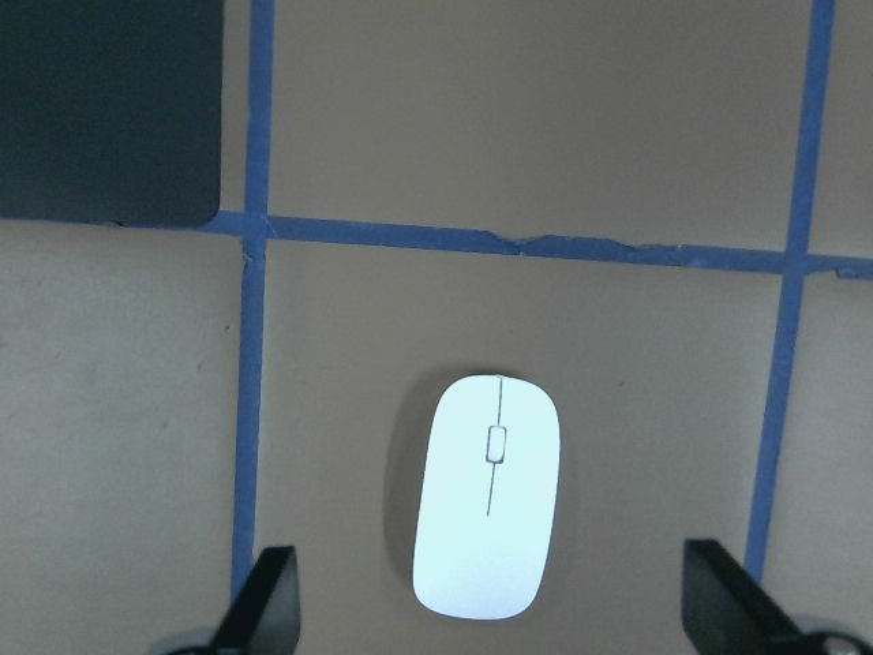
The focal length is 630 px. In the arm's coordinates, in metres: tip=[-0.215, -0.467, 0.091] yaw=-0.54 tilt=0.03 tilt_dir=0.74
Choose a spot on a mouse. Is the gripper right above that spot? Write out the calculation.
Mouse: pixel (489, 485)
Spot straight below the gripper: (466, 443)
Gap right in the picture ≈ 0.010 m
Gap up in the picture ≈ -0.019 m
Picture right, in the arm's axes = (cos(yaw), sin(yaw)) = (cos(-0.54), sin(-0.54)) = (0.858, -0.514)
Picture up, in the arm's axes = (-sin(yaw), cos(yaw)) = (0.514, 0.858)
Move = gap right * picture right + gap up * picture up = 0.010 * (0.858, -0.514) + (-0.019) * (0.514, 0.858) = (-0.001, -0.021) m
Goal = tip + move = (-0.215, -0.467) + (-0.001, -0.021) = (-0.216, -0.488) m
Distance to move = sqrt((-0.001)^2 + (-0.021)^2) = 0.021 m
Lined up (within 0.02 m)? 0.021 >= 0.02, so no
